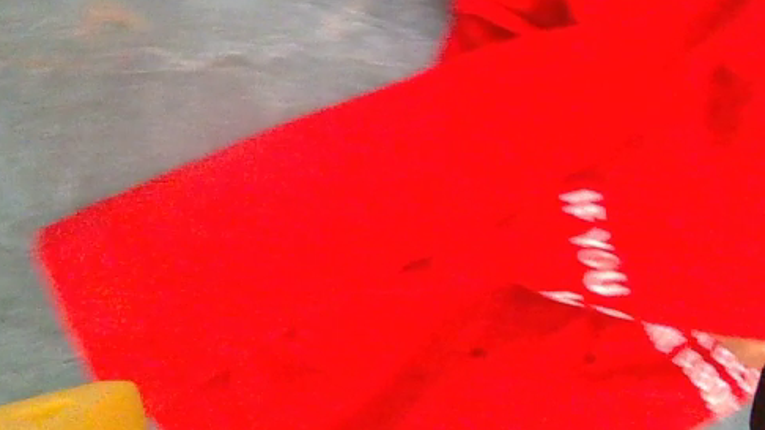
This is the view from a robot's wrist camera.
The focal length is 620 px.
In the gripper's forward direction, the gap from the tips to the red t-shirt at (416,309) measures 8 cm.
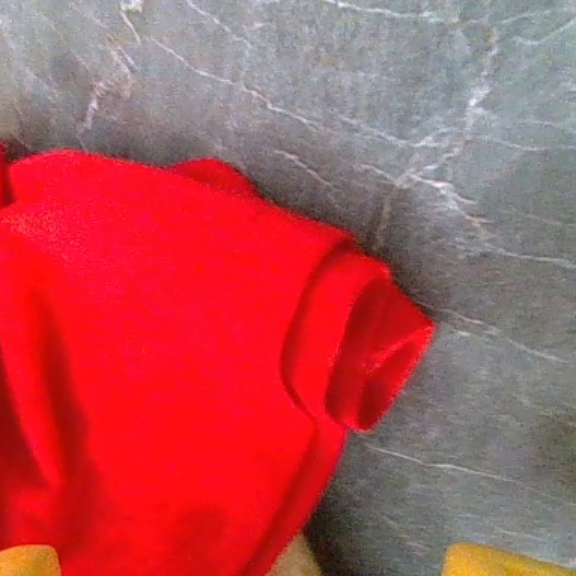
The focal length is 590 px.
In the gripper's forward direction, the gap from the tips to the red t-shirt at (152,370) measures 4 cm.
